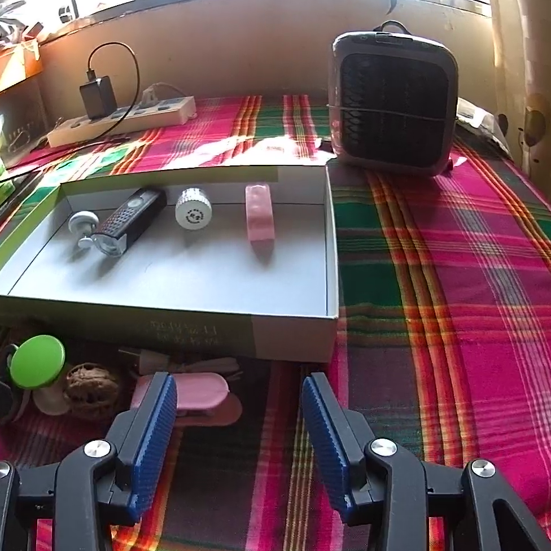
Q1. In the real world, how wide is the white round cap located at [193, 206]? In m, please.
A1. 0.026 metres

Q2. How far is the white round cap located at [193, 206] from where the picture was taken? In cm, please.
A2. 24.1 centimetres

